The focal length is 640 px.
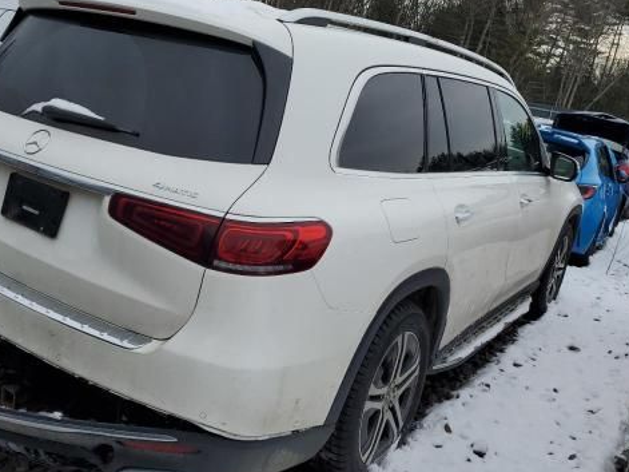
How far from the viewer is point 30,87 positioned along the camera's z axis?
2.32 m

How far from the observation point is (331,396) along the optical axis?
2234mm

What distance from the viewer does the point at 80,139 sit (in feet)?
6.77

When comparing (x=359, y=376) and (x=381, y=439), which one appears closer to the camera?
(x=359, y=376)

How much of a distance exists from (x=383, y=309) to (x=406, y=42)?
1.30 meters

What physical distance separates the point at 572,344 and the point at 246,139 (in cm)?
411

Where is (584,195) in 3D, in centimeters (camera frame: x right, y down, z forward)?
(295, -44, 720)

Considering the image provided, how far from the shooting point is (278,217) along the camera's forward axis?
6.32 feet

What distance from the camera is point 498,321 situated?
13.8ft

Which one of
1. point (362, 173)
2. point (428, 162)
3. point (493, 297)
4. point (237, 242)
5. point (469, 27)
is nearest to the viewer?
point (237, 242)

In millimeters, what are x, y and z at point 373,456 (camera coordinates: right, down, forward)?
(262, 990, 2923)

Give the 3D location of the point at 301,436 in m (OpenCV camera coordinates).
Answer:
(-0.05, 0.68, 2.18)

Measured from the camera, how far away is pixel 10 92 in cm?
235

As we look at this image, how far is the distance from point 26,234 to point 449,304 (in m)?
1.91

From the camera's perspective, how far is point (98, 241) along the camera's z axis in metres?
1.96

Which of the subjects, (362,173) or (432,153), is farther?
(432,153)

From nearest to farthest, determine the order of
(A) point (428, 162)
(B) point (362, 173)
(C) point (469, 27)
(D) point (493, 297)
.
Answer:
(B) point (362, 173) < (A) point (428, 162) < (D) point (493, 297) < (C) point (469, 27)

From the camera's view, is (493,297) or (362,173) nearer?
(362,173)

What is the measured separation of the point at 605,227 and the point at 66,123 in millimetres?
8176

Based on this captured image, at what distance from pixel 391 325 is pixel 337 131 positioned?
83cm

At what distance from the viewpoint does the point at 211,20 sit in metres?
2.07

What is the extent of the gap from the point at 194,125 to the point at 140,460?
105 cm

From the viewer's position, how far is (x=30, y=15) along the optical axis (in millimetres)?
2534
